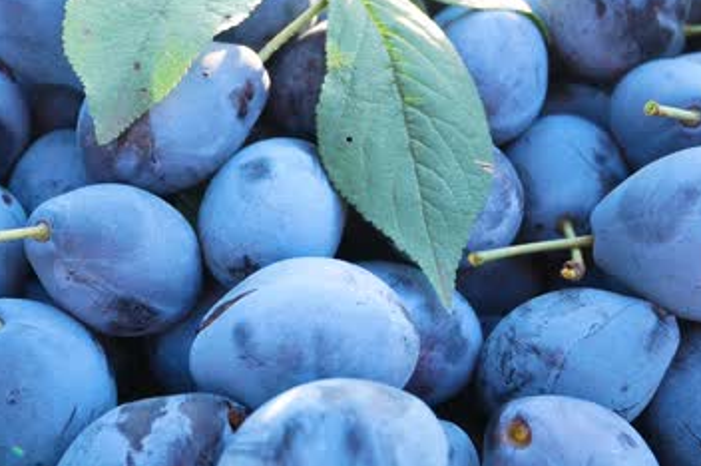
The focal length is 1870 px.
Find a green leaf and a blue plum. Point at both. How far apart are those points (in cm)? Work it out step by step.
Green leaf: pixel (401, 122), depth ≈ 34.4 cm
Blue plum: pixel (303, 331), depth ≈ 30.2 cm
Gap across the image ≈ 4.0 cm
Depth gap = 34.4 − 30.2 = 4.2 cm
Straight-line distance = √(gap across the image² + depth gap²) = √(4.0² + 4.2²) = 5.8 cm
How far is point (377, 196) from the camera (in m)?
0.335
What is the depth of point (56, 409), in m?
0.317
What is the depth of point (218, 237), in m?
0.332
